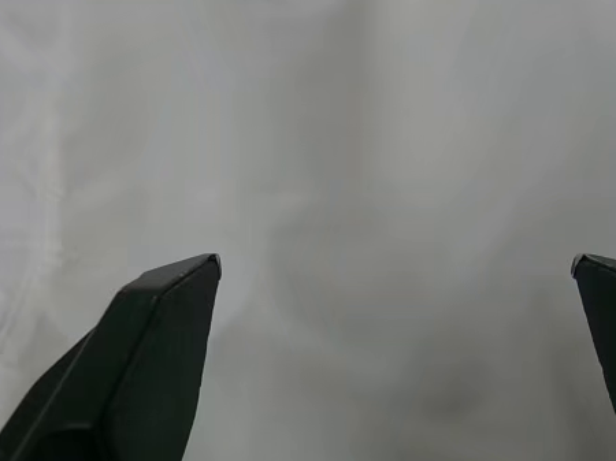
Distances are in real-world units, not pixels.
Query: how far is it the spot at pixel (x=282, y=44) to the spot at pixel (x=360, y=368)
Result: 0.109 m.
Query: Can you tell how far the spot at pixel (x=40, y=311) is from the camera?
Result: 0.168 m.
Query: Has the spot at pixel (x=437, y=73) got more than 0.094 m of space between it and the camera?
Result: Yes.
Query: Compared with the spot at pixel (x=360, y=368), is the spot at pixel (x=95, y=156) farther from the camera?
Result: Yes.
Query: Range to the spot at pixel (x=282, y=44)?
Result: 0.180 m.
